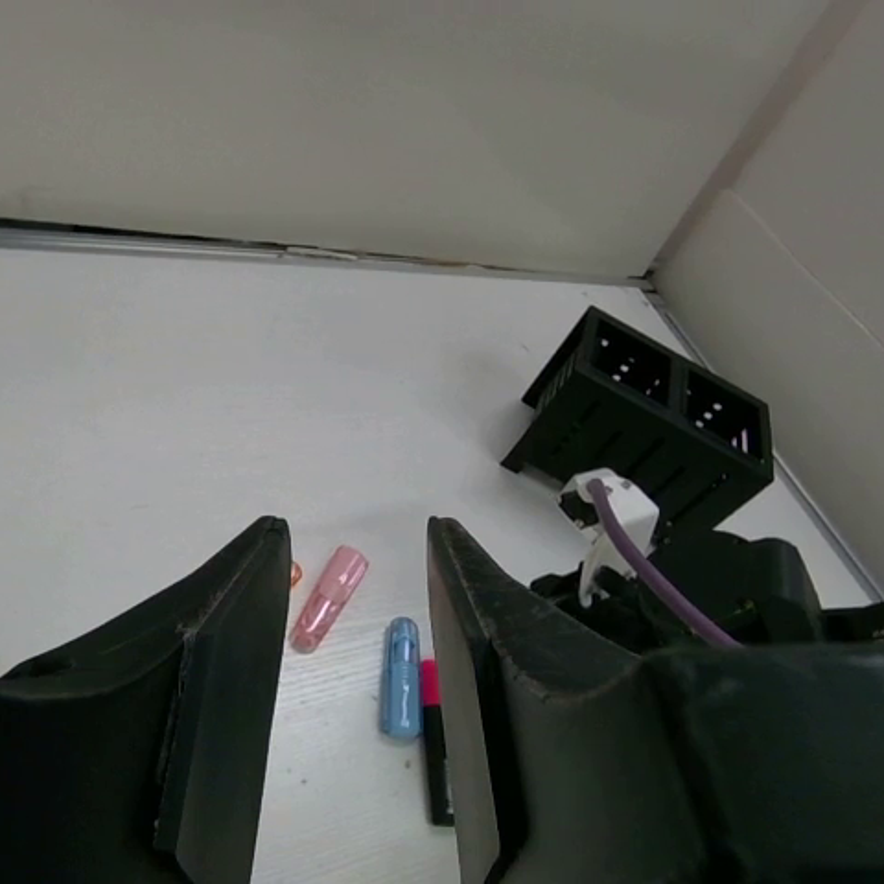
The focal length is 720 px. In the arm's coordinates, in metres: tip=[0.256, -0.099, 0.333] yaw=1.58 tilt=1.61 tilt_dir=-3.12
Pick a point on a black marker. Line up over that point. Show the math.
Black marker: pixel (435, 802)
Where the gripper would land: (165, 863)
Error right in the image ~ 0.157 m
Error up in the image ~ 0.045 m
Image right, in the arm's axes = (cos(yaw), sin(yaw)) = (cos(1.58), sin(1.58)) = (-0.009, 1.000)
Image up, in the arm's axes = (-sin(yaw), cos(yaw)) = (-1.000, -0.009)
Move = error right * image right + error up * image up = 0.157 * (-0.009, 1.000) + 0.045 * (-1.000, -0.009) = (-0.046, 0.157) m
Target = tip + move = (0.256, -0.099) + (-0.046, 0.157) = (0.210, 0.058) m
Distance to move = sqrt((-0.046)**2 + 0.157**2) = 0.164 m
Lined up already (within 0.02 m)? 0.164 >= 0.02, so no
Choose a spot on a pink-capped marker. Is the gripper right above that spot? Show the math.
Pink-capped marker: pixel (345, 571)
Where the gripper would land: (165, 863)
Error right in the image ~ 0.090 m
Error up in the image ~ 0.192 m
Image right, in the arm's axes = (cos(yaw), sin(yaw)) = (cos(1.58), sin(1.58)) = (-0.009, 1.000)
Image up, in the arm's axes = (-sin(yaw), cos(yaw)) = (-1.000, -0.009)
Move = error right * image right + error up * image up = 0.090 * (-0.009, 1.000) + 0.192 * (-1.000, -0.009) = (-0.193, 0.088) m
Target = tip + move = (0.256, -0.099) + (-0.193, 0.088) = (0.063, -0.011) m
Distance to move = sqrt((-0.193)**2 + 0.088**2) = 0.212 m
Lined up (within 0.02 m)? 0.212 >= 0.02, so no
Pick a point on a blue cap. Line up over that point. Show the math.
Blue cap: pixel (402, 658)
Where the gripper would land: (165, 863)
Error right in the image ~ 0.133 m
Error up in the image ~ 0.133 m
Image right, in the arm's axes = (cos(yaw), sin(yaw)) = (cos(1.58), sin(1.58)) = (-0.009, 1.000)
Image up, in the arm's axes = (-sin(yaw), cos(yaw)) = (-1.000, -0.009)
Move = error right * image right + error up * image up = 0.133 * (-0.009, 1.000) + 0.133 * (-1.000, -0.009) = (-0.134, 0.132) m
Target = tip + move = (0.256, -0.099) + (-0.134, 0.132) = (0.122, 0.033) m
Distance to move = sqrt((-0.134)**2 + 0.132**2) = 0.188 m
Lined up already (within 0.02 m)? 0.188 >= 0.02, so no
